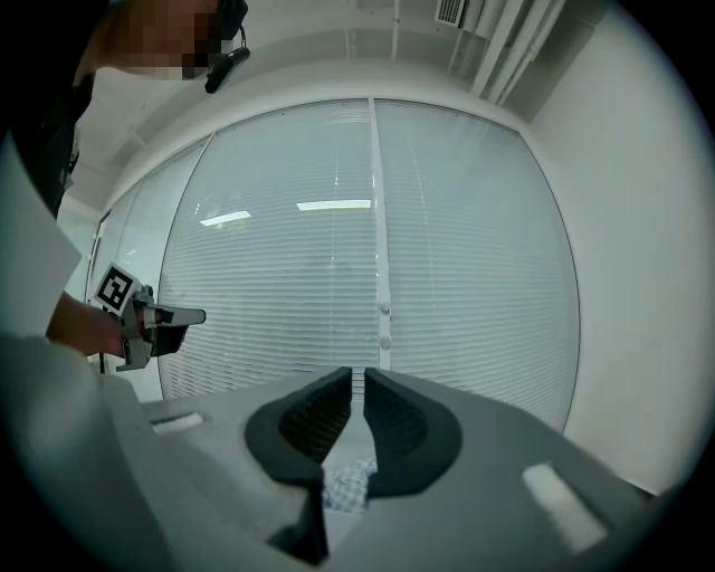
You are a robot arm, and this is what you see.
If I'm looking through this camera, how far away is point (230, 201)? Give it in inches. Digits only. 25
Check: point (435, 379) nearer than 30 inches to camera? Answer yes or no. Yes
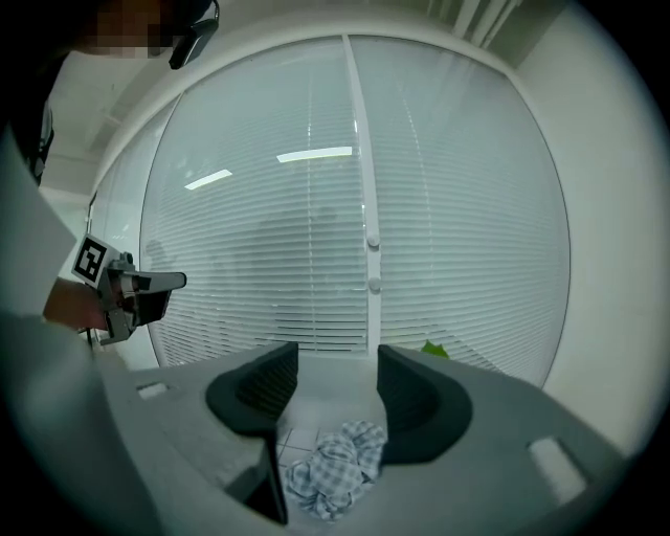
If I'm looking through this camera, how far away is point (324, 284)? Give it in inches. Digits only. 17
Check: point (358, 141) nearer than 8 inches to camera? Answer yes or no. No
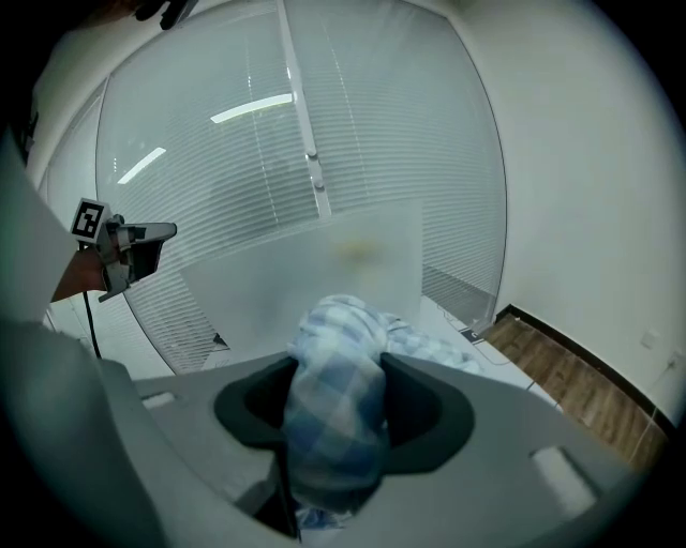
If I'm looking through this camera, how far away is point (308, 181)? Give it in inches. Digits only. 20
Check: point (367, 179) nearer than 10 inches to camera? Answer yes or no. No
